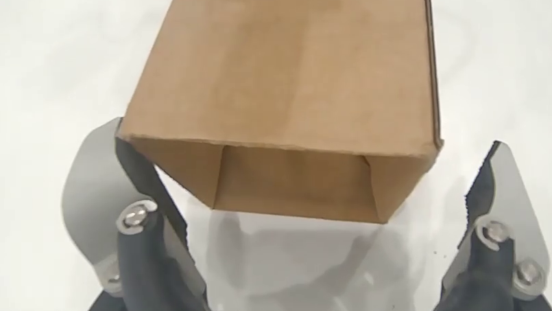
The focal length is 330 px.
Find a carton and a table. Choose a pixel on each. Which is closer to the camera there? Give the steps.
Carton: at (291, 61), depth ≈ 9.7 cm
Table: at (3, 48), depth ≈ 20.5 cm
Compare the depths: 9.7 < 20.5
Closer: carton
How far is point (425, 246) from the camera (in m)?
0.144
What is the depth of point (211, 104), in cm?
9.1
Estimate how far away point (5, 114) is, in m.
0.182
